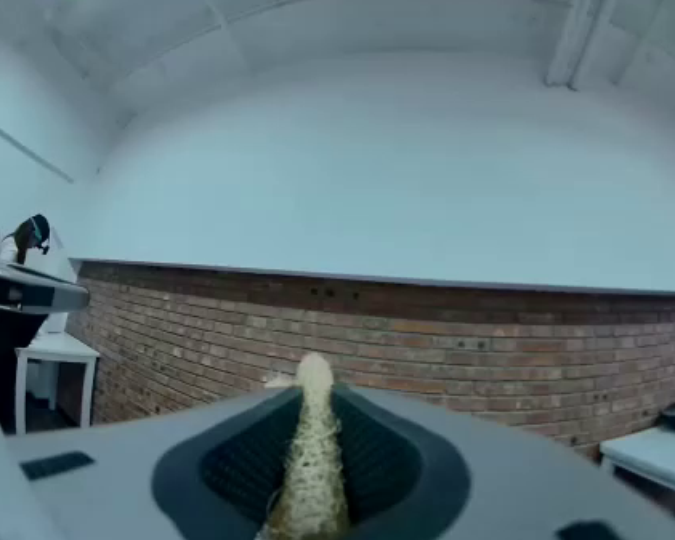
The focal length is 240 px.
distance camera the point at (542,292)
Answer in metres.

0.901 metres.

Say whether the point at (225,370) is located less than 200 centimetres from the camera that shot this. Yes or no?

Yes

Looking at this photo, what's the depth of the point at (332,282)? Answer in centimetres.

It's about 108.2 centimetres away.

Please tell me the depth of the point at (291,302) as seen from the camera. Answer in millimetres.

The point at (291,302) sits about 1086 millimetres away.

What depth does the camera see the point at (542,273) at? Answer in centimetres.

Its depth is about 80.4 centimetres.

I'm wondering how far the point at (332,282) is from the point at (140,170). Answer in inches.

It's about 69.0 inches.

